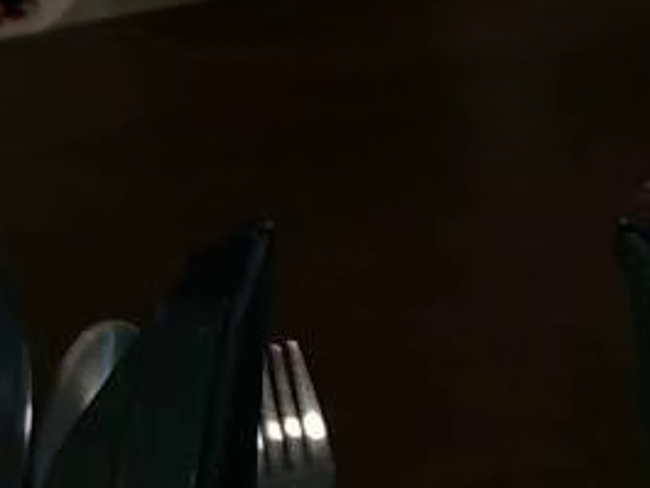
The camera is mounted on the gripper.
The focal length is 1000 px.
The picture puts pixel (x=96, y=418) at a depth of 8 centimeters.
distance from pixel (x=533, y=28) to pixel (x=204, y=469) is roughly 34 centimeters
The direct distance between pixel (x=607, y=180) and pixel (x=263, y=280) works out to 22 centimeters.
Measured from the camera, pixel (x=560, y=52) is 36 centimeters away.
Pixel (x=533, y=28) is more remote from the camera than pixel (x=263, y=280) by 28 centimeters.
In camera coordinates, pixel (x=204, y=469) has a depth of 7 centimeters.
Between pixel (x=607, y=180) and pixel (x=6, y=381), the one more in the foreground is pixel (x=6, y=381).
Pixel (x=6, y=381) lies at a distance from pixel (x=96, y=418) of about 14 centimeters.
